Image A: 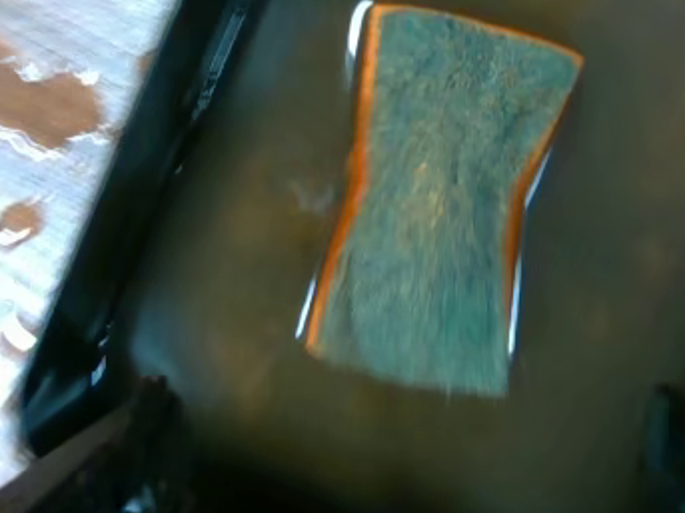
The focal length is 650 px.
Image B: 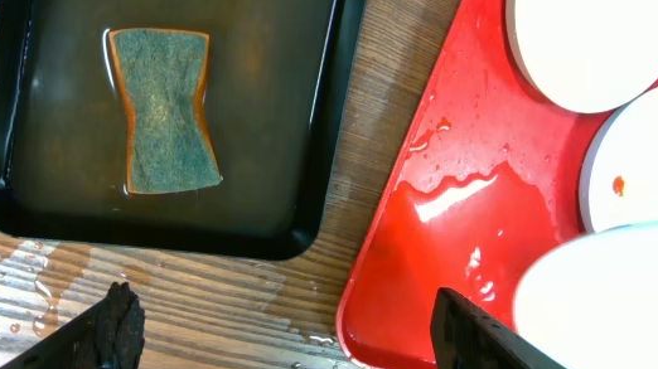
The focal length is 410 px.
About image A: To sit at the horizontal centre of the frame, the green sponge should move left.
